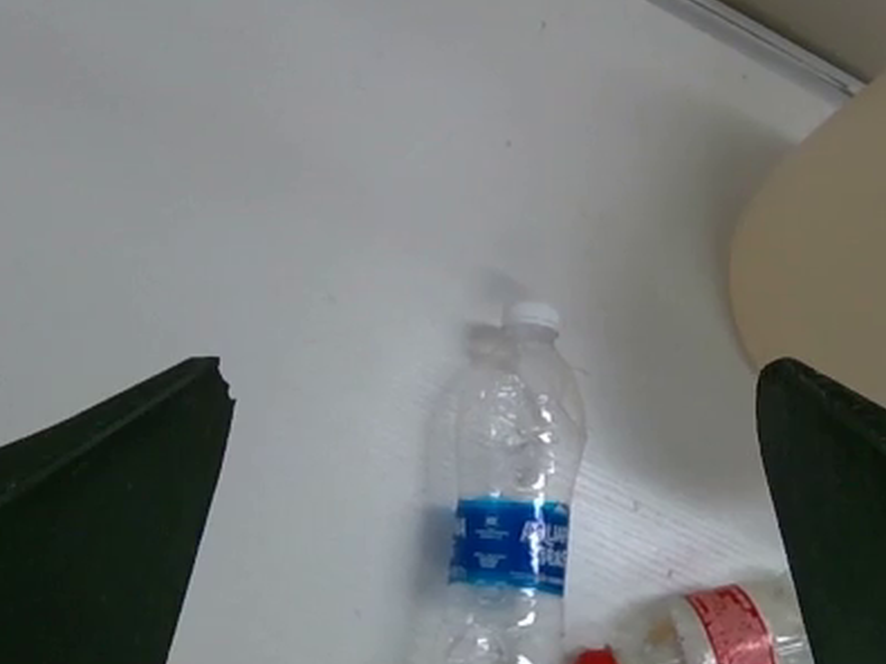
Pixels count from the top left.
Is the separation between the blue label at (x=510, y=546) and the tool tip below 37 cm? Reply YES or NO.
YES
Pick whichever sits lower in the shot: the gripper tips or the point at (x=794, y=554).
the point at (x=794, y=554)
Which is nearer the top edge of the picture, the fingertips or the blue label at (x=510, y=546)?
the fingertips
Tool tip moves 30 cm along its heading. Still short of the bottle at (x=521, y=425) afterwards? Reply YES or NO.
NO
